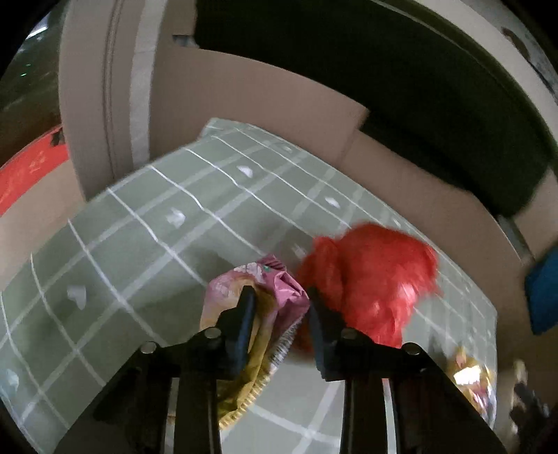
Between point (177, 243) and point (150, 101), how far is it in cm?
51.9 centimeters.
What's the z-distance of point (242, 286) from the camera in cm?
10.3 centimeters.
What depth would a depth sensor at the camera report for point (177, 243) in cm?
13.7 centimeters.
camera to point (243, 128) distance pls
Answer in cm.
28.6 centimeters.
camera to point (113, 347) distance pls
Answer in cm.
7.9 centimeters.
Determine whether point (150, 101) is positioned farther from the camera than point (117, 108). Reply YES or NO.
YES.
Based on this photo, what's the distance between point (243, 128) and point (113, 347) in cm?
30.4 centimeters.
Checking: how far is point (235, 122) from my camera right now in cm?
33.2 centimeters.
